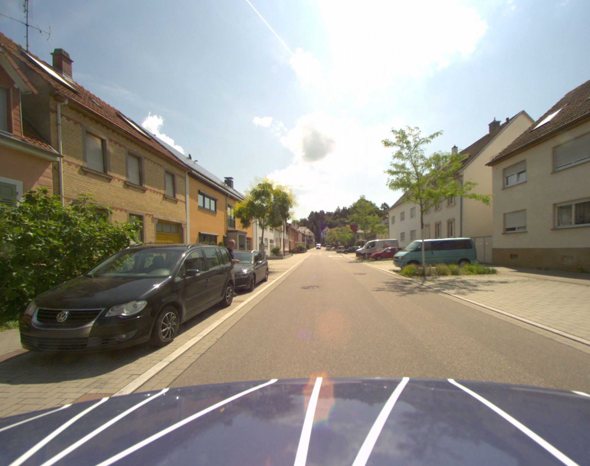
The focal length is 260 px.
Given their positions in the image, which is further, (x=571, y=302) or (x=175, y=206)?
(x=175, y=206)

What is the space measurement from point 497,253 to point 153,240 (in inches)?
820

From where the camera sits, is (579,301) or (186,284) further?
(579,301)

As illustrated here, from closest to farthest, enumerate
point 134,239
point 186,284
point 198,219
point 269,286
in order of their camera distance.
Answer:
point 186,284
point 134,239
point 269,286
point 198,219

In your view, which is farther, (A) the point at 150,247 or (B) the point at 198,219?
(B) the point at 198,219

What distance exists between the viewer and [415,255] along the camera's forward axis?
14071 millimetres

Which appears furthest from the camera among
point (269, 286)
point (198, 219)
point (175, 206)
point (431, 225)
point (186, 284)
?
point (431, 225)

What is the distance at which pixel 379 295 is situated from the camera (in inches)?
332

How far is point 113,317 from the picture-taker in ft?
11.9

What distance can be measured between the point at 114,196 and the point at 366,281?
39.3 feet

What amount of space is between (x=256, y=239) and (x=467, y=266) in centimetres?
2606

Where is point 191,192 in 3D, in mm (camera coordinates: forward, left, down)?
(18552, 6971, -2673)

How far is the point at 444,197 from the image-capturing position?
1078 cm

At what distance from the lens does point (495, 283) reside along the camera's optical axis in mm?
9798

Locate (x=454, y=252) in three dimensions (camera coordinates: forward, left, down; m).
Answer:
(13.78, -9.16, 1.13)

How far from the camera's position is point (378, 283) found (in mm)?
11116

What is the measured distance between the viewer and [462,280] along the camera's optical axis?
1095 cm

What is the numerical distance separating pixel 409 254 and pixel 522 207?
712 cm

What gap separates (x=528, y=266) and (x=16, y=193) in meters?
22.0

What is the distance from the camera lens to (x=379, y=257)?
2656cm

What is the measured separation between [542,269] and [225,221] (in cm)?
2299

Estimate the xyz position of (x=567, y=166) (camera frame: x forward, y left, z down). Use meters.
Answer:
(11.24, -13.08, -3.18)

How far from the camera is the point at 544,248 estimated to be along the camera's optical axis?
39.8ft
